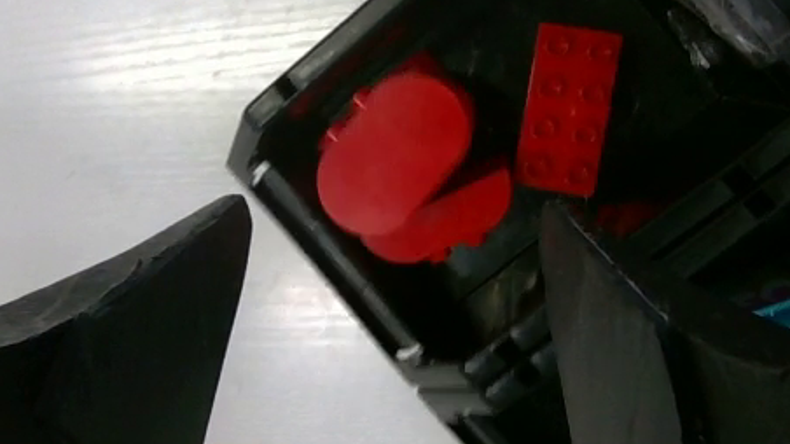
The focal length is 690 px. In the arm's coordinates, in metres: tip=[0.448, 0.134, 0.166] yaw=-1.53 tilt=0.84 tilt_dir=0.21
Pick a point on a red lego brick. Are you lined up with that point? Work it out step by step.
Red lego brick: at (567, 109)
Where the gripper would land if it went straight down: (451, 170)
Offset right in the picture ≈ 0.039 m
Offset up in the picture ≈ 0.020 m
Picture right, in the arm's axes = (cos(yaw), sin(yaw)) = (cos(-1.53), sin(-1.53)) = (0.041, -0.999)
Picture up, in the arm's axes = (-sin(yaw), cos(yaw)) = (0.999, 0.041)
Move = offset right × picture right + offset up × picture up = 0.039 × (0.041, -0.999) + 0.020 × (0.999, 0.041) = (0.022, -0.038) m
New position = tip + move = (0.448, 0.134) + (0.022, -0.038) = (0.470, 0.096) m
Distance to move = √(0.022² + (-0.038)²) = 0.044 m
Lined up (within 0.02 m)? 0.044 ≥ 0.02, so no
